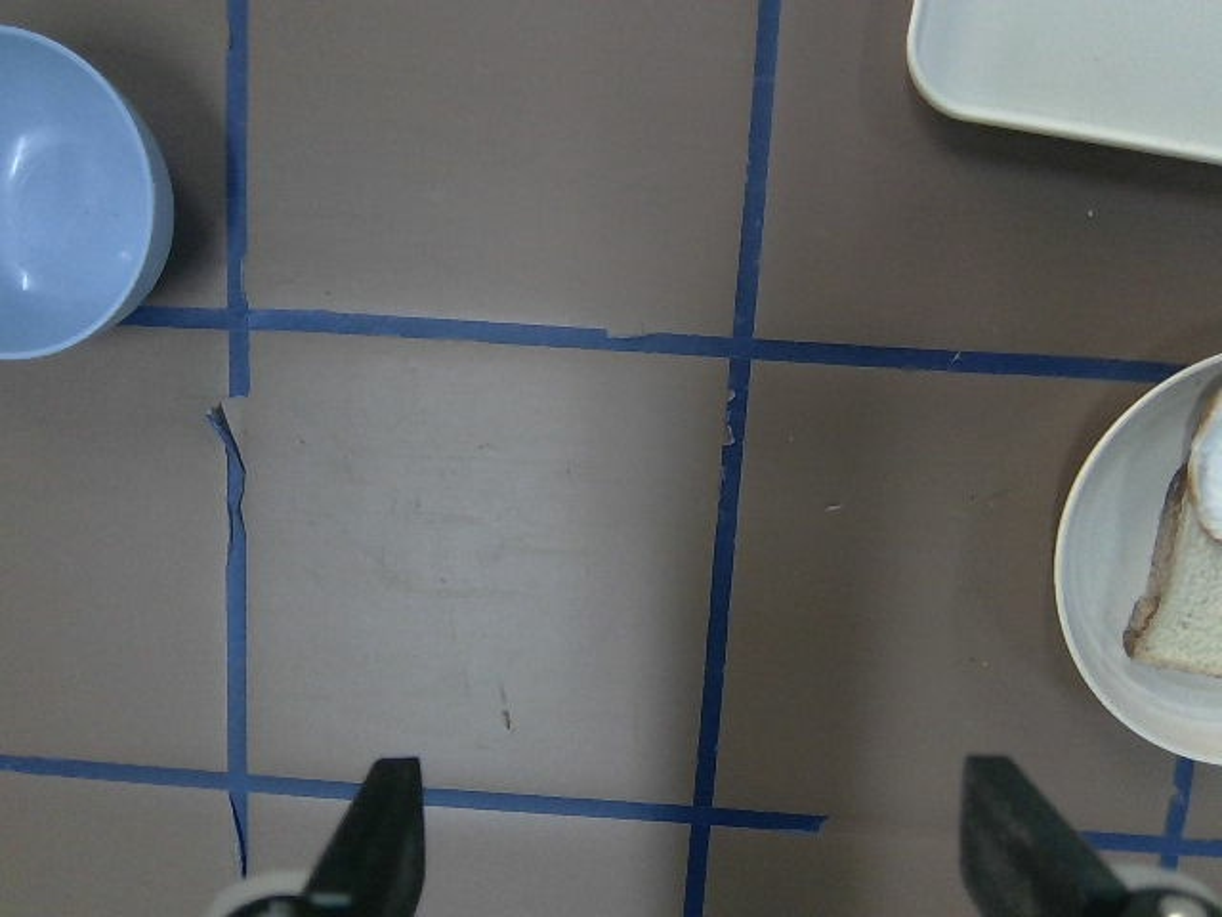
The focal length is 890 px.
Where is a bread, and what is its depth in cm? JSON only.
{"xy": [1173, 631], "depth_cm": 41.5}
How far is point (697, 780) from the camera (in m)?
0.452
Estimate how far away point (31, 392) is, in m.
0.430
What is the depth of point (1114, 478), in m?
0.415
